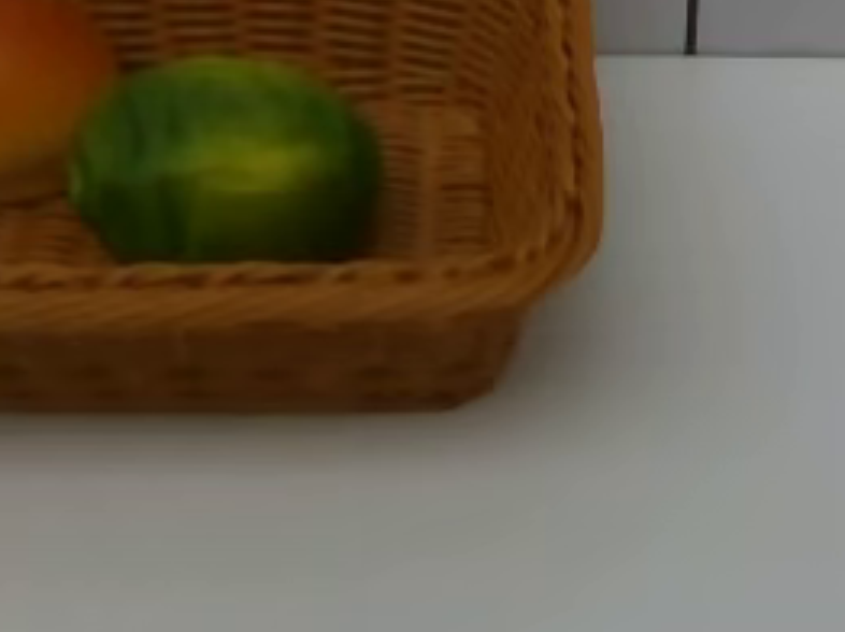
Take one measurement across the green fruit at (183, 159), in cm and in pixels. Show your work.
Real span ≈ 8.3 cm
Endpoints: (72, 159), (378, 159)
Apparent span = 378 - 72 = 306 px
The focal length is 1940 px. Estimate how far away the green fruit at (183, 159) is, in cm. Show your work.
Distance from the camera = focal length · real span / apparent span = 1940 · 8.3 / 306 = 52.6 cm
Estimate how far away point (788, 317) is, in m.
0.581
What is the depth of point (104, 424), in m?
0.540
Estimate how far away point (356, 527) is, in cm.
51.5
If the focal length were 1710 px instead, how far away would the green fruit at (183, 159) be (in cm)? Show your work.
Distance from the camera = focal length · real span / apparent span = 1710 · 8.3 / 306 = 46.4 cm
